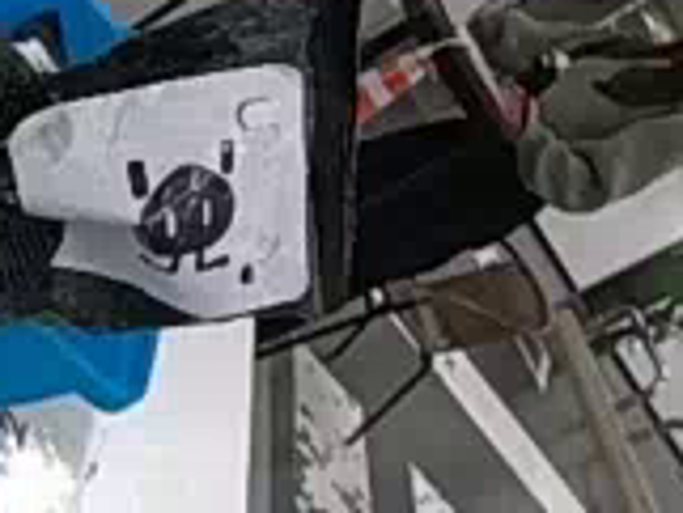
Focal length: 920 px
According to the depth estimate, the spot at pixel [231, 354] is seventy-one centimetres from the camera.
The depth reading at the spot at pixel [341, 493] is two hundred sixty-six centimetres.
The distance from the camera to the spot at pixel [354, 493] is two hundred seventy-four centimetres.
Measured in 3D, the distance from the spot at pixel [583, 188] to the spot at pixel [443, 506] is one hundred eighty-six centimetres.
